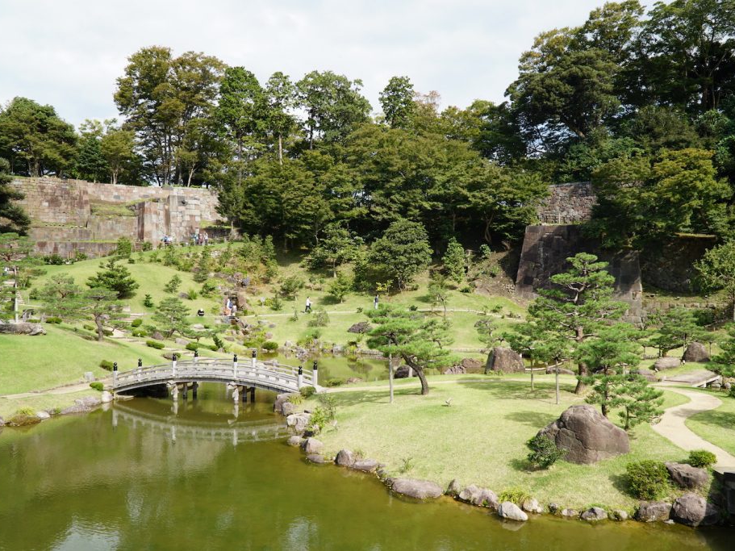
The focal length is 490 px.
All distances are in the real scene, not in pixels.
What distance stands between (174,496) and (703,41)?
55441mm

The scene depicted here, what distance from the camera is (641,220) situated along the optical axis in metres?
38.7

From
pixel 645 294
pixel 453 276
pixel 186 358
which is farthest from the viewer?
pixel 453 276

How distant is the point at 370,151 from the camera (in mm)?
54814

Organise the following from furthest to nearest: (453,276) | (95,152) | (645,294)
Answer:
(95,152) → (453,276) → (645,294)

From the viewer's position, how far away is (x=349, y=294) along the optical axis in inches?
1858

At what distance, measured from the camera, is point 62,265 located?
143 ft

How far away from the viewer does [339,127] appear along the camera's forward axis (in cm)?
6095

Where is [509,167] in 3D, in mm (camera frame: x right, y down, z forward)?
(14977, -11389, 51462)

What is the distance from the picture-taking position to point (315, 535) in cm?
1295

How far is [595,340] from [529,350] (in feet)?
10.0

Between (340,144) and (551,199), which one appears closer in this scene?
(551,199)

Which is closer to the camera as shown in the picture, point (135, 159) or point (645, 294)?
point (645, 294)

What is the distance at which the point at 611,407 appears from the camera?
53.1 feet

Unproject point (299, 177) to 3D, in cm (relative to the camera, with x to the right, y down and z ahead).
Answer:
(-710, -1035, 5176)

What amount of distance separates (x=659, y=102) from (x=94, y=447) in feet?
180

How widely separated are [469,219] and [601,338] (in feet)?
115

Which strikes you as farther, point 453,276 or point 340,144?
point 340,144

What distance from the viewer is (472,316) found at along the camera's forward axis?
41.4 meters

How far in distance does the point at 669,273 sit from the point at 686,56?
22.6 metres

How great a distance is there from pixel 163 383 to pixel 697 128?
45876mm

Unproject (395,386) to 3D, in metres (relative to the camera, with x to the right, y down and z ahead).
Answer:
(1.42, 5.56, 24.49)

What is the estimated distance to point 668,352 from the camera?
97.9 feet
